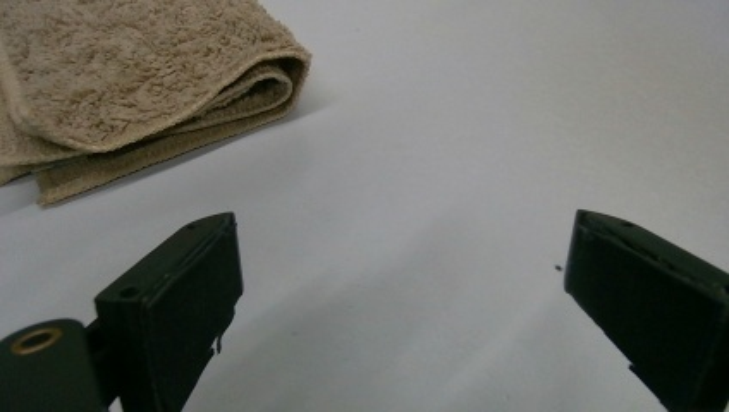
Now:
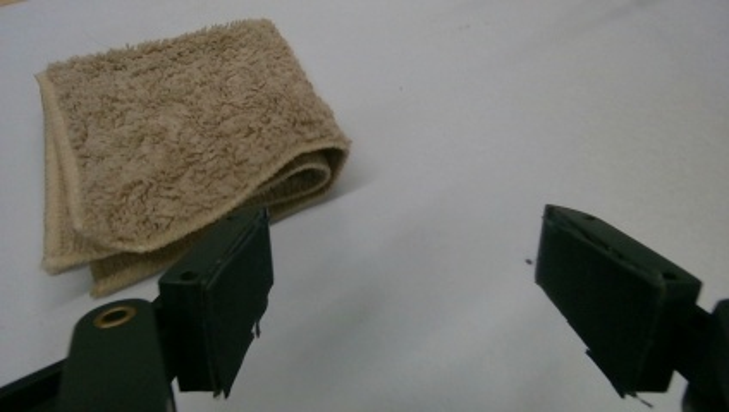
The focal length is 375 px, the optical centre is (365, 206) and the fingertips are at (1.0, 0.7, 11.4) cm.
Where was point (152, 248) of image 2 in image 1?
[107, 148]
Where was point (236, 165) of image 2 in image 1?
[196, 79]
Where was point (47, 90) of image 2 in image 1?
out of view
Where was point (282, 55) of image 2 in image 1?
out of view
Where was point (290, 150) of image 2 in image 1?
[251, 57]
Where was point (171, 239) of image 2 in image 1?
[127, 141]
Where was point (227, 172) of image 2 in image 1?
[187, 84]
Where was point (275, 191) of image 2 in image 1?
[237, 105]
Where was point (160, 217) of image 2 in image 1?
[116, 119]
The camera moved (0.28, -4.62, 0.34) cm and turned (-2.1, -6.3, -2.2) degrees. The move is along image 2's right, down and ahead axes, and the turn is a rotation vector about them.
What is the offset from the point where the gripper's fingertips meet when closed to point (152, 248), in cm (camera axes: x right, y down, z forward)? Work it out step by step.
Same point in image 1: (107, 148)
Lens distortion: small
Without the rotation = (107, 148) rotated by (2.1, 6.3, 2.2) degrees = (165, 130)
Disparity in y = 130 - 248 = -118 px
Pixels from centre = 130 - 206 = -76 px
Depth = (focal length * move down - pixels from centre * move ahead) / disparity = (375 * (-4.62) - (-76) * 0.34) / (-118) = (-1732.5 - (-25.84)) / (-118) = -1706.66 / (-118) = 14.5 cm
Right of the camera = (x - centre x) * depth / focal length = (152 - 365) * 14.5 / 375 = -8.2 cm
Down from the camera = (y - centre y) * depth / focal length = (248 - 206) * 14.5 / 375 = 1.6 cm
From the fingertips = (right, down, depth) - fingertips = (-8.2, 1.6, 14.5) - (1.0, 0.7, 11.4) = (-9.2, 0.9, 3.1) cm
Would closing now pinch that exact spot? no
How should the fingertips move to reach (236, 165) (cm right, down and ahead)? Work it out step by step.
Same point in image 1: (196, 79)
Lens distortion: small
Without the rotation = (196, 79) rotated by (2.1, 6.3, 2.2) degrees = (247, 64)
Disparity in y = 64 - 165 = -101 px
Pixels from centre = 64 - 206 = -142 px
Depth = (focal length * move down - pixels from centre * move ahead) / disparity = (375 * (-4.62) - (-142) * 0.34) / (-101) = (-1732.5 - (-48.28)) / (-101) = -1684.22 / (-101) = 16.7 cm
Right of the camera = (x - centre x) * depth / focal length = (236 - 365) * 16.7 / 375 = -5.7 cm
Down from the camera = (y - centre y) * depth / focal length = (165 - 206) * 16.7 / 375 = -1.8 cm
From the fingertips = (right, down, depth) - fingertips = (-5.7, -1.8, 16.7) - (1.0, 0.7, 11.4) = (-6.7, -2.5, 5.3) cm
Would closing now pinch that exact spot? no
